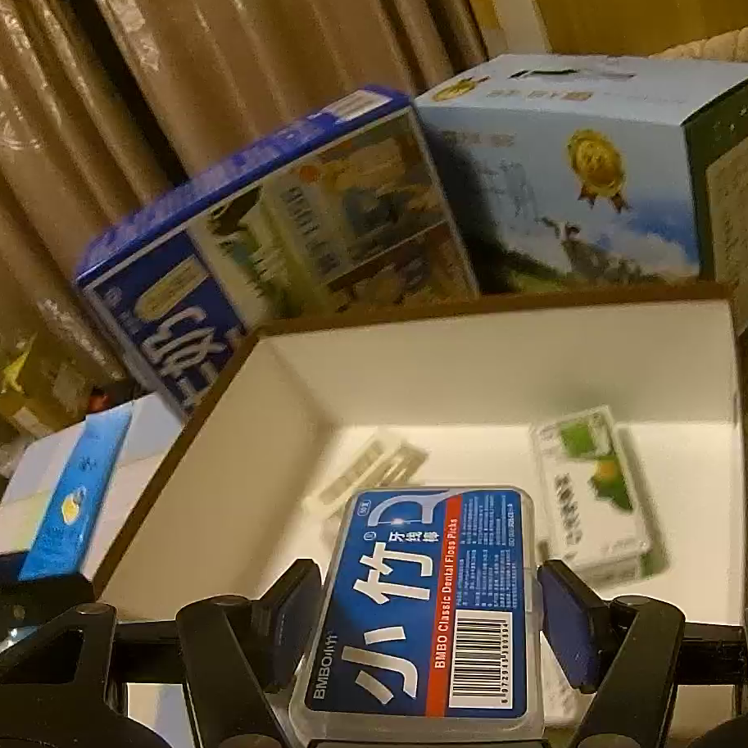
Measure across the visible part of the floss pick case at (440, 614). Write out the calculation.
Physical size ~ 4.4 cm
Edges: (321, 614), (532, 614)
Size in pixels = 532 - 321 = 211 px
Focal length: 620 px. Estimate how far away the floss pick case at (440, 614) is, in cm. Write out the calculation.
Distance from the camera = focal length * physical size / size in pixels = 620 * 4.4 / 211 = 12.9 cm
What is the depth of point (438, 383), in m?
0.447
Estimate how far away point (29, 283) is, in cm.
149.0
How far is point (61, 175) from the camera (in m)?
1.310
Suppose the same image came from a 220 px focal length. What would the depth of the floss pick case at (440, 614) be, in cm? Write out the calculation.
Distance from the camera = focal length * physical size / size in pixels = 220 * 4.4 / 211 = 4.6 cm
